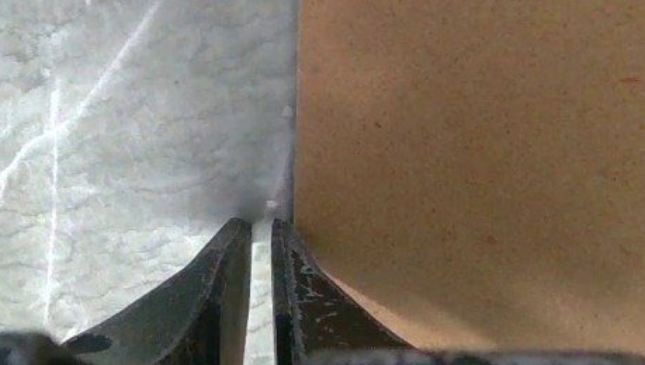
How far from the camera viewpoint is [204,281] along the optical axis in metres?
0.099

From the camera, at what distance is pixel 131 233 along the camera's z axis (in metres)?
0.154

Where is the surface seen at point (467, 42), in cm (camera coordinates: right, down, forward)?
(2.7, -2.7, 11.6)

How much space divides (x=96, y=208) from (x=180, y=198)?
0.022m

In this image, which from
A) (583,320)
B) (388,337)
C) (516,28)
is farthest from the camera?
(583,320)

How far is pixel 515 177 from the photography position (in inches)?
5.06

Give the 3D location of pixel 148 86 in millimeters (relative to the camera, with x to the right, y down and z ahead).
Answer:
(-38, -21, 131)

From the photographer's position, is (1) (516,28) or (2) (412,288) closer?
(1) (516,28)

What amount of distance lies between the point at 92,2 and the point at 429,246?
0.091 m

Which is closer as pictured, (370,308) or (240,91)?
(240,91)

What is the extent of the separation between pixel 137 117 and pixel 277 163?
3.4 cm

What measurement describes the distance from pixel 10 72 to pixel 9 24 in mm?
11

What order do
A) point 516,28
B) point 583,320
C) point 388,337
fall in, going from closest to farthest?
1. point 388,337
2. point 516,28
3. point 583,320

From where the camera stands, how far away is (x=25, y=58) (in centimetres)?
12.7

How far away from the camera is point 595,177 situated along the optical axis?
0.125 metres

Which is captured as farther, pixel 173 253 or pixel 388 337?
pixel 173 253

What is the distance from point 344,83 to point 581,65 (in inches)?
1.76

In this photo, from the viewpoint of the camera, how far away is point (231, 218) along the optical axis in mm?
150

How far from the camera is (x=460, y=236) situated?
0.139 meters

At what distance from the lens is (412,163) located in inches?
5.19

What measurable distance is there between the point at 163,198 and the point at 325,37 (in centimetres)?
5.7

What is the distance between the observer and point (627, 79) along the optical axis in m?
0.113

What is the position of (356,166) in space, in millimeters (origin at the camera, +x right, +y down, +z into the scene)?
(7, -4, 135)
